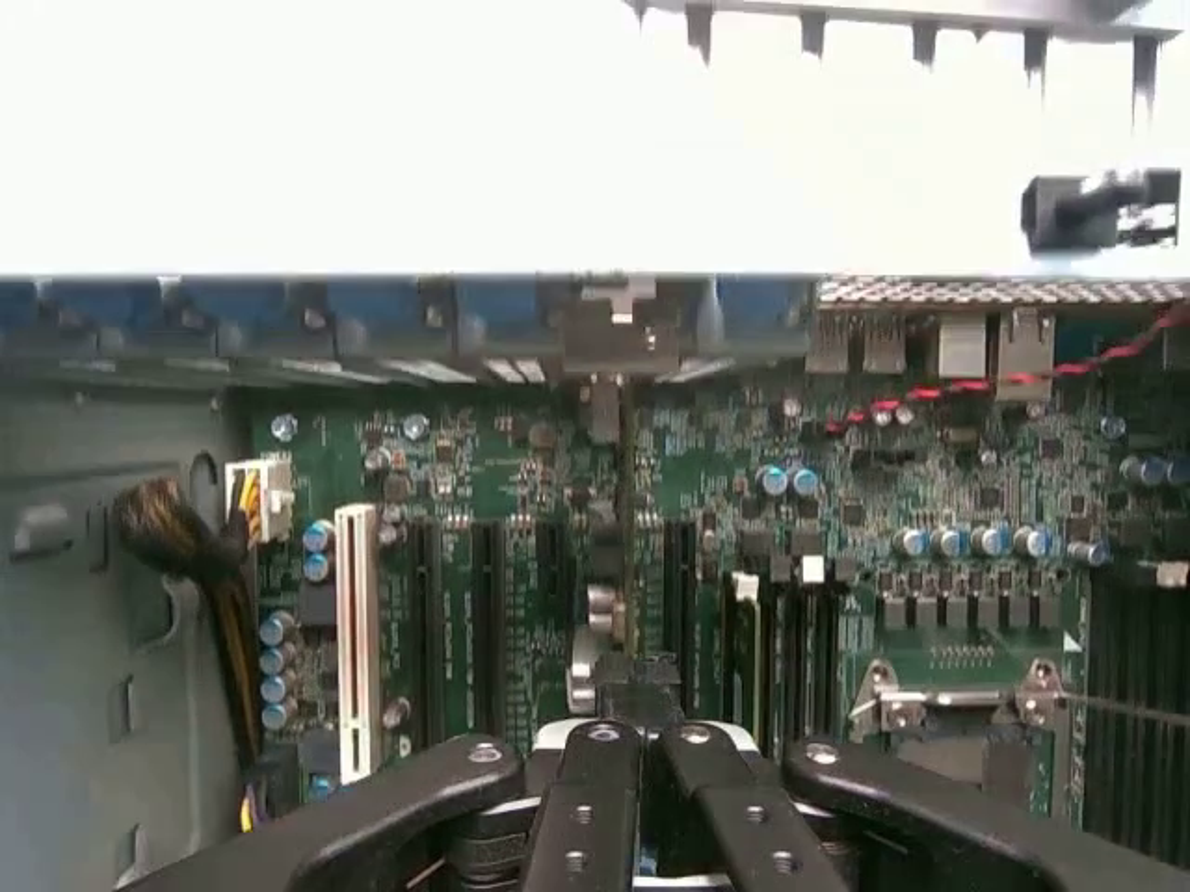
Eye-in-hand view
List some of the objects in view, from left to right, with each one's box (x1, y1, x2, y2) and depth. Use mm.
black cable bundle: [113, 476, 262, 769]; 166 mm
green motherboard: [244, 366, 1190, 823]; 241 mm

